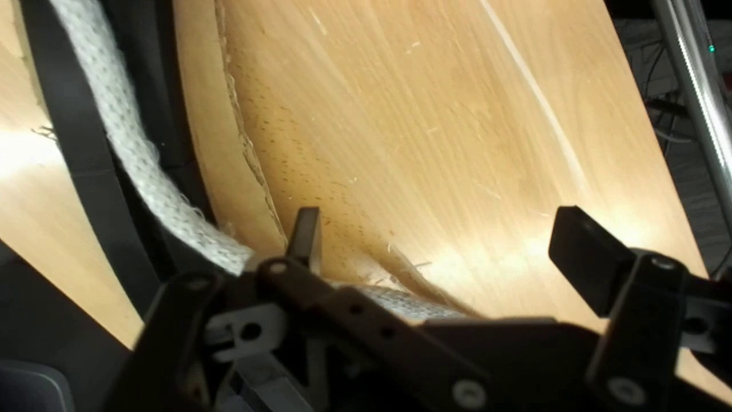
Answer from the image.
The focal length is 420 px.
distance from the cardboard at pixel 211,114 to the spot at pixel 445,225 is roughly 18.1 centimeters
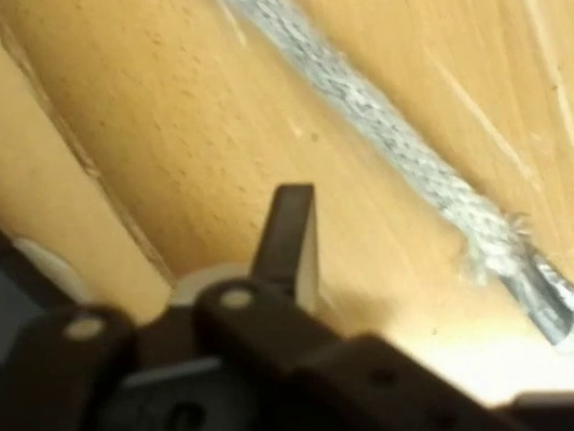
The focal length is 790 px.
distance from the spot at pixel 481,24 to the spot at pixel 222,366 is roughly 24.9 centimeters
